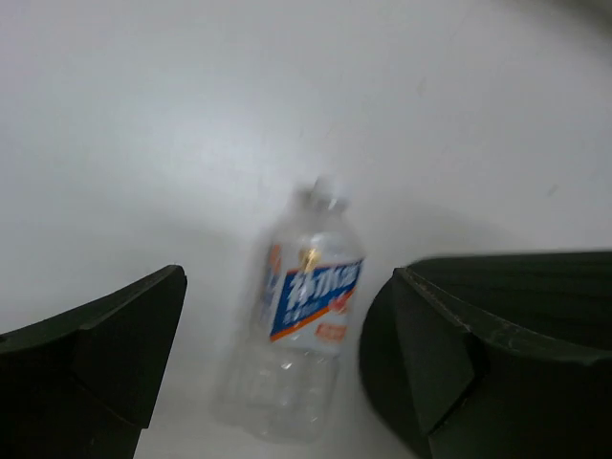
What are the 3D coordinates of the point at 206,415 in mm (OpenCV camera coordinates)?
(-75, 148, 303)

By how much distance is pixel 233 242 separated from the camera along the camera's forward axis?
31.2cm

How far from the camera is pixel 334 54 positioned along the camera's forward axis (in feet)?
1.13

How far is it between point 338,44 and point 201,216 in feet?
0.67

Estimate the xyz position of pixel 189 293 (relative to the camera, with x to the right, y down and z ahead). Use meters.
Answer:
(-0.087, 0.048, 0.300)

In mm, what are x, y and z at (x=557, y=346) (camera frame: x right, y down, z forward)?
(51, 22, 73)

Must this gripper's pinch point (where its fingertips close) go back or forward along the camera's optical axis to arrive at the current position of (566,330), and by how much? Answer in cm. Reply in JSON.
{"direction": "forward", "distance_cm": 3.0}

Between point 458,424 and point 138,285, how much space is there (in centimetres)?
9.7

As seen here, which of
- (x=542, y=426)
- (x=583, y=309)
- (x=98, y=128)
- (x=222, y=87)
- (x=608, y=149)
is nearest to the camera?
(x=542, y=426)

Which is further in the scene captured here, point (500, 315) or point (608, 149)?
point (608, 149)

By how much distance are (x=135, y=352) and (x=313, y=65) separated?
303mm

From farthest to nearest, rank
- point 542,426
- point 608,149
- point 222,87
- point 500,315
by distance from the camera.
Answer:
point 608,149, point 222,87, point 500,315, point 542,426

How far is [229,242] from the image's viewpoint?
0.31m

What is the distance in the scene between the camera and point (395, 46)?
14.45 inches

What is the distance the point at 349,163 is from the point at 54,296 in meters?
0.26

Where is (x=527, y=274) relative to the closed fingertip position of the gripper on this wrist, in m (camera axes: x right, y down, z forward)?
(0.142, 0.008, 0.072)

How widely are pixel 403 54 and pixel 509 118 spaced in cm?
14.7

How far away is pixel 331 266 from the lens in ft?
0.89

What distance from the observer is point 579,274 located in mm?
193

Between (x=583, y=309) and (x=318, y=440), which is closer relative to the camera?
(x=583, y=309)

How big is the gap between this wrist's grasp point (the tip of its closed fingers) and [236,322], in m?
0.18

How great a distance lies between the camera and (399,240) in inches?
14.41

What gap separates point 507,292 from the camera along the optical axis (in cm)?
22.4

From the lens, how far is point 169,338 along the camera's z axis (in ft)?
0.44

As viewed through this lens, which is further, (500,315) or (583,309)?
(500,315)

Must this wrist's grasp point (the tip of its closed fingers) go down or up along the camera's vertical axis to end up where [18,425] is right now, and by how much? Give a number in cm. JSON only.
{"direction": "down", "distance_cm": 1.7}

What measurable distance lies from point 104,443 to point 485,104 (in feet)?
1.45
